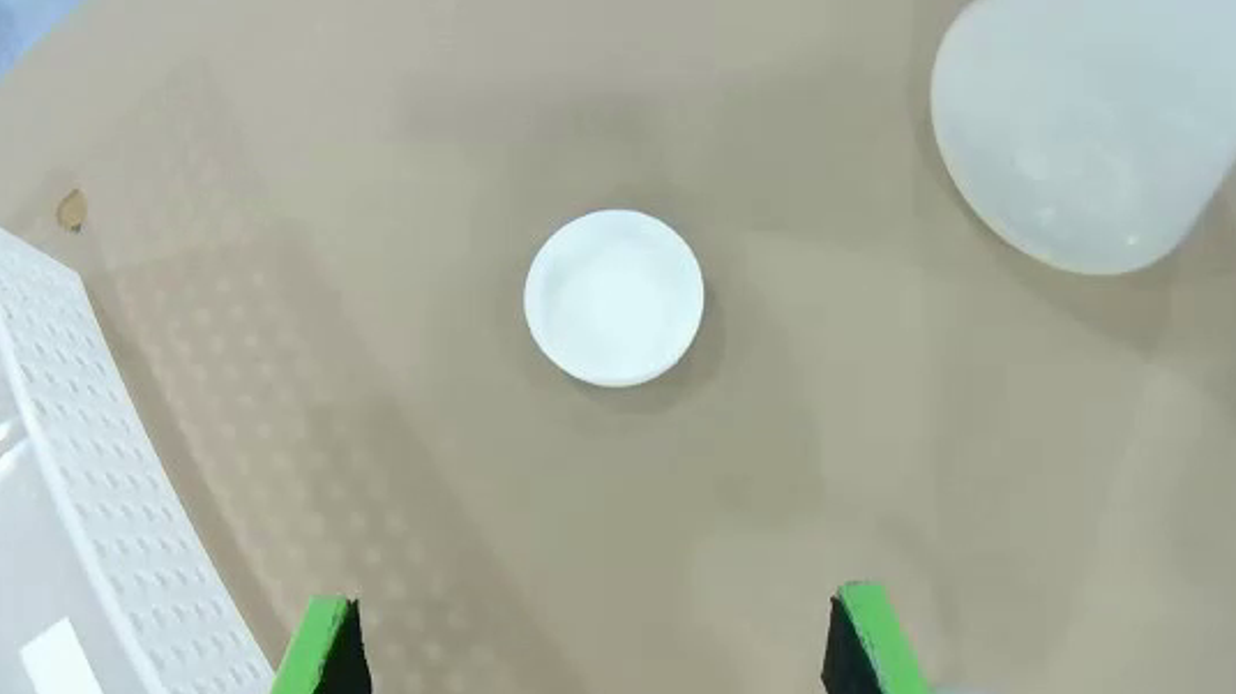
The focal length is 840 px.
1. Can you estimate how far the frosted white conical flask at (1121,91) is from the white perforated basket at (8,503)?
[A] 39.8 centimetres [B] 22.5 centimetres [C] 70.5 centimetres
[A] 39.8 centimetres
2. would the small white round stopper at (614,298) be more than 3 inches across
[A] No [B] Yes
[A] No
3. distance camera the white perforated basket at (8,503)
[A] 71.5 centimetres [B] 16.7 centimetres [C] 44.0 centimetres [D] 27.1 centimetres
[D] 27.1 centimetres
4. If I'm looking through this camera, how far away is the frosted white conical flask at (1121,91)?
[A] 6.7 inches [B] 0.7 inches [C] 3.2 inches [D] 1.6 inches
[A] 6.7 inches
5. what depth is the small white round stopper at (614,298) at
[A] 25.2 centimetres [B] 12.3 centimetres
[A] 25.2 centimetres
